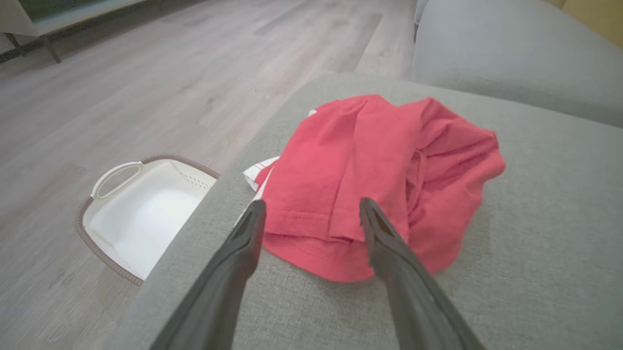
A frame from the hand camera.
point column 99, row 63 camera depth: 118.6 cm
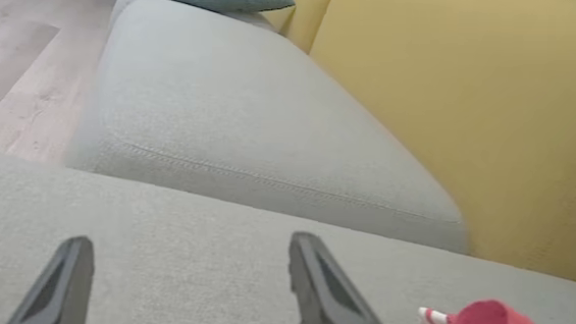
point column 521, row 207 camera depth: 75.1 cm
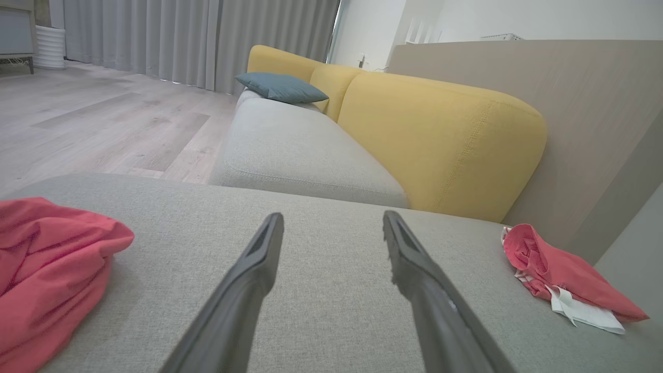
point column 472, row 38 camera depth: 139.3 cm
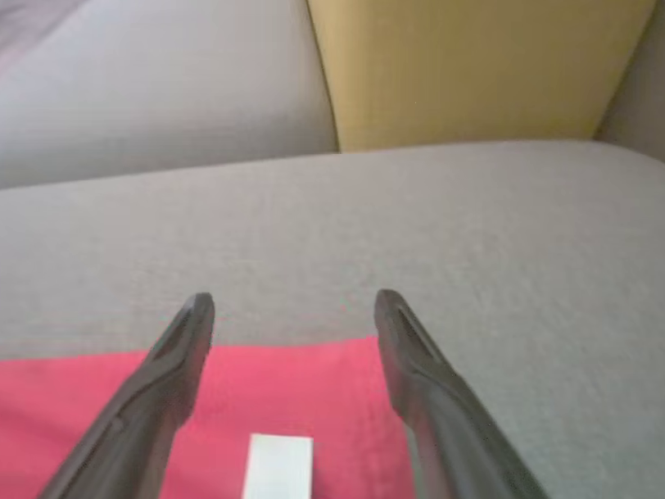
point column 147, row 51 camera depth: 60.5 cm
